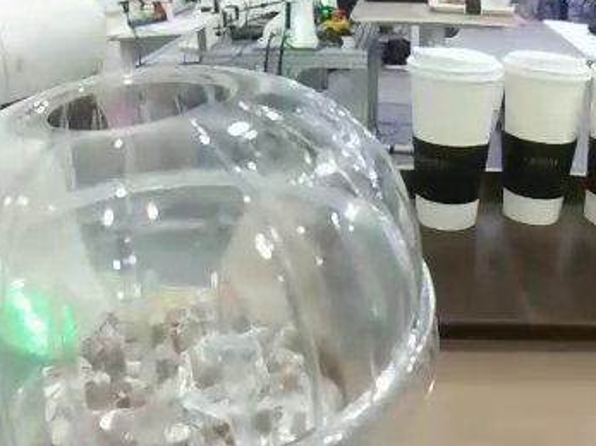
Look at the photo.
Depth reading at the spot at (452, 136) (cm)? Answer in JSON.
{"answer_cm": 54.9}
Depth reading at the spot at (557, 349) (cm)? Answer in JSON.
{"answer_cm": 44.5}
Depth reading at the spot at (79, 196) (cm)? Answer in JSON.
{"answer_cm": 10.2}
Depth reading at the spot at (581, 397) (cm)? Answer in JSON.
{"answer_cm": 39.7}
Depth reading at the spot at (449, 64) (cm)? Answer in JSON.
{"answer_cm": 52.7}
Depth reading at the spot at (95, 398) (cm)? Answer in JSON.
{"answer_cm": 9.1}
